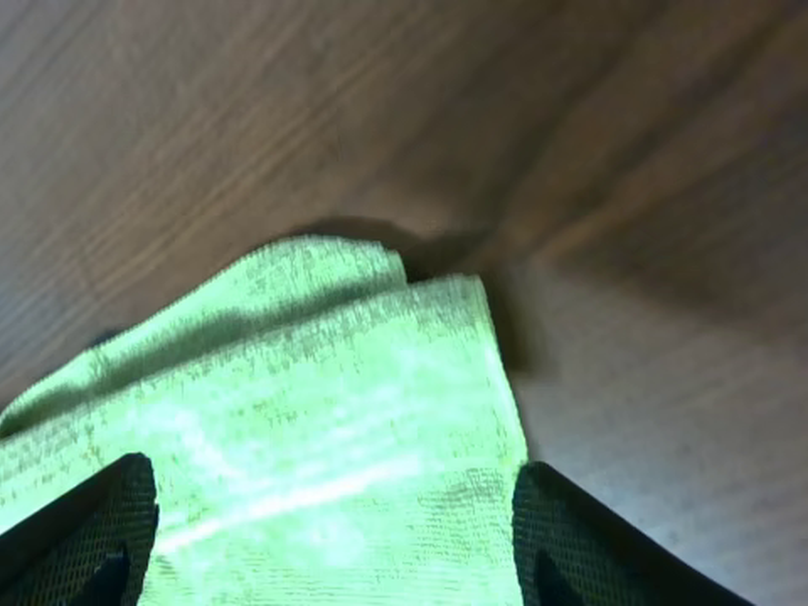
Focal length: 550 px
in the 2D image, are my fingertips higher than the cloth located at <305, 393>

No.

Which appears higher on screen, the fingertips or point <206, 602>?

The fingertips.

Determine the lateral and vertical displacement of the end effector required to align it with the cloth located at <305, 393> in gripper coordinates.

0.009 m to the left; 0.028 m down.

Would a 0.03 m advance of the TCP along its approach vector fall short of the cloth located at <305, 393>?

Yes.

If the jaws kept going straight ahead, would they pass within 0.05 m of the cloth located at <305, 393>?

Yes.

